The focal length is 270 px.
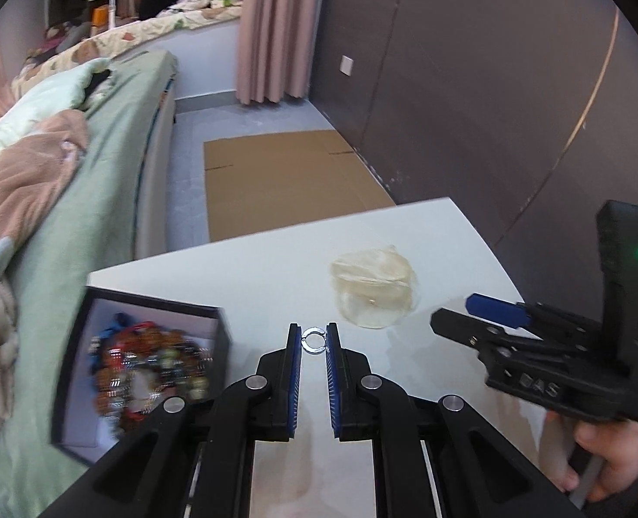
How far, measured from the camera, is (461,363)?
20.2cm

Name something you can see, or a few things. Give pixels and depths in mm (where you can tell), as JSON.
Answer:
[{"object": "white table", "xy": [267, 264], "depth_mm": 235}, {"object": "sheer cream organza pouch", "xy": [374, 286], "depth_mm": 212}, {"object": "open black jewelry box", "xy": [146, 368], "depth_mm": 138}, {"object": "small silver ring", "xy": [314, 340]}]

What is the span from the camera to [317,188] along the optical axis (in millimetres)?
997

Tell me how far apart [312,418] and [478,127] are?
758 millimetres

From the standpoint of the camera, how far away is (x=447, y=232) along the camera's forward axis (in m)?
0.293

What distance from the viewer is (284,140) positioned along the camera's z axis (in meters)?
1.180

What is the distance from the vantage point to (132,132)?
16.40 inches

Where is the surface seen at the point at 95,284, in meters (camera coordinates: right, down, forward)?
(-0.214, 0.023, 0.189)

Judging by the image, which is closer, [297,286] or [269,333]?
[269,333]

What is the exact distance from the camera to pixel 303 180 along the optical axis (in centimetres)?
101.2

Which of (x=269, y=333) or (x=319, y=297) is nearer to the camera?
(x=269, y=333)

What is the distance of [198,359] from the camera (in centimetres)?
15.9

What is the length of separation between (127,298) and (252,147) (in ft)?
3.701

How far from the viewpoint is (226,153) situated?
3.505 feet

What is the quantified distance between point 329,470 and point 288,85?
1.711 meters

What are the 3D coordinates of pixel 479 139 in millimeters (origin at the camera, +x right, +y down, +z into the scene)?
(438, -326, 578)

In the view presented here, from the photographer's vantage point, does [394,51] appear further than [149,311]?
Yes

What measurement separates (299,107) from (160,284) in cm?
156.1
